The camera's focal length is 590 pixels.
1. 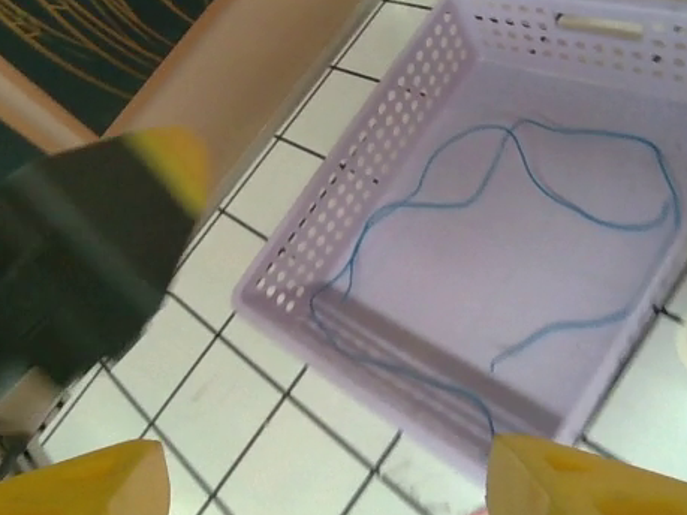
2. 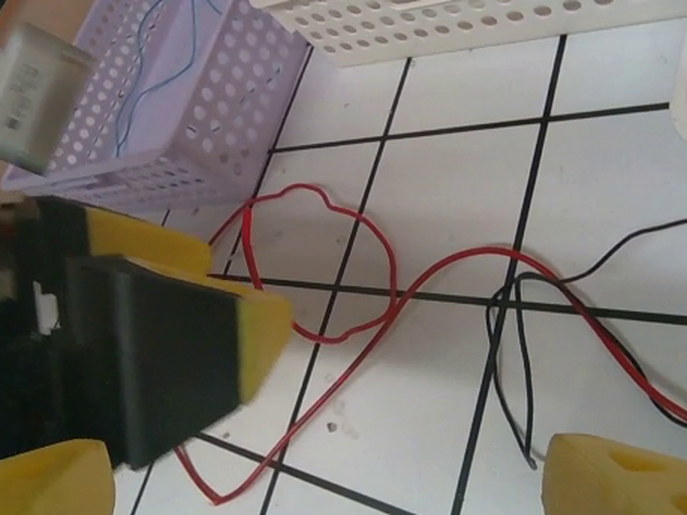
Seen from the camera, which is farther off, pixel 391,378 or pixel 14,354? pixel 391,378
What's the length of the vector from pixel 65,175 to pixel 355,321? approx. 26.4 centimeters
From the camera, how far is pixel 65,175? approx. 43.4 centimeters
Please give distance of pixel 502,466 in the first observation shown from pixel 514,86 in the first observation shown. approx. 49.3 centimeters
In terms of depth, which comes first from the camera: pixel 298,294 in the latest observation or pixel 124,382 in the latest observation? pixel 124,382 in the latest observation
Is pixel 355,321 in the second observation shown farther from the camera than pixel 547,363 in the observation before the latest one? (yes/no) no
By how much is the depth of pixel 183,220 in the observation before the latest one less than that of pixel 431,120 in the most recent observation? 15.4 centimeters
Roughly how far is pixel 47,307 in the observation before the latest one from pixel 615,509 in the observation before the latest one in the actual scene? approx. 16.6 centimeters
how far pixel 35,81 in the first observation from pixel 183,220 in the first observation approx. 41.9 centimeters
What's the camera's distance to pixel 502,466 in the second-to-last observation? approx. 8.8 centimeters
